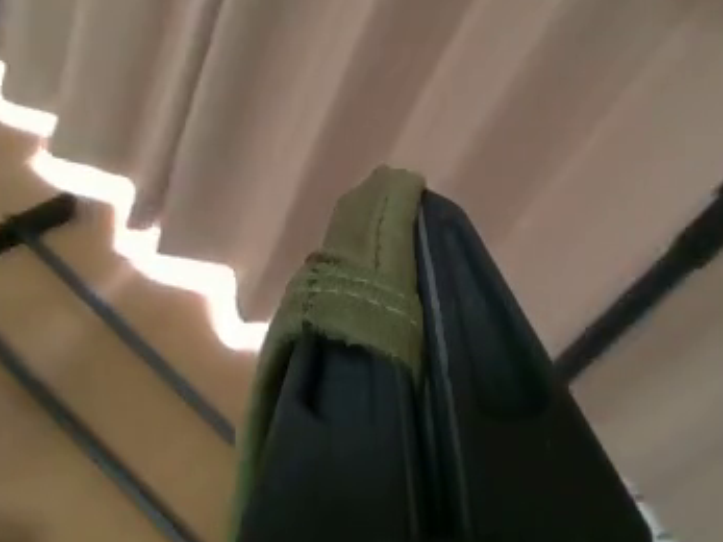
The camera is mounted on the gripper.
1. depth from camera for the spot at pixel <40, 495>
approx. 0.833 meters
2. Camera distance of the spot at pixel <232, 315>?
approx. 1.079 meters
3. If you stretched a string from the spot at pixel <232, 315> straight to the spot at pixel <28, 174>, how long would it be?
approx. 0.409 meters
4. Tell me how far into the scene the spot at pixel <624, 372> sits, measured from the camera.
approx. 0.888 meters
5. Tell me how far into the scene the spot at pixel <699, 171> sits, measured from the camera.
approx. 0.691 meters
